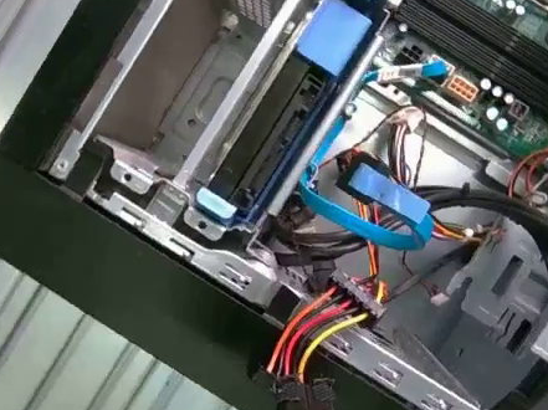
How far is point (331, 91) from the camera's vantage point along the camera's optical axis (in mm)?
201

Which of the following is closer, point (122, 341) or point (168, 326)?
point (168, 326)

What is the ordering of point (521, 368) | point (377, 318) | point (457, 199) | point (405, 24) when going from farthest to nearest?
point (405, 24)
point (457, 199)
point (521, 368)
point (377, 318)

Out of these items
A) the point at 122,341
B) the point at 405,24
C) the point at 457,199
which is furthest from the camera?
the point at 122,341

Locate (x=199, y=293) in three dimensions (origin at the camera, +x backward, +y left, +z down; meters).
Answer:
(-0.182, 0.028, 0.033)

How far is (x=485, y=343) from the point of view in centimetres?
29.4

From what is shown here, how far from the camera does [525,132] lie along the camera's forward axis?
13.21 inches

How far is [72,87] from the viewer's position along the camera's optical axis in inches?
7.16

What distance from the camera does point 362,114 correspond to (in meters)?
0.347

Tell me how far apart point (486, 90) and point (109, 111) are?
250mm

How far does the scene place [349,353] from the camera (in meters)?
0.186

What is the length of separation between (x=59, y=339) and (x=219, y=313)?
237 millimetres

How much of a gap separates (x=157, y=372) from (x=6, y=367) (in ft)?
0.374

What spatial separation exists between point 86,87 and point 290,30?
8.5 centimetres

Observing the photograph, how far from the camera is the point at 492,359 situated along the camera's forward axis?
0.276 metres

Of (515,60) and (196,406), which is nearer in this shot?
(515,60)

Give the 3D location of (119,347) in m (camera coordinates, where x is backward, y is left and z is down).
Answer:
(-0.363, 0.115, 0.106)

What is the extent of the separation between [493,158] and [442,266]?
0.275 feet

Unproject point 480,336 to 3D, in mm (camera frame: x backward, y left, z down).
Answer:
(-305, -129, 82)

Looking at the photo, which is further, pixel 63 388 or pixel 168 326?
pixel 63 388

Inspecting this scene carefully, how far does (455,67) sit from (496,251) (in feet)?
0.422

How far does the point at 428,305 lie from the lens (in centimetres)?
34.9

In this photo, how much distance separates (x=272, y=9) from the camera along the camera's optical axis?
288 mm
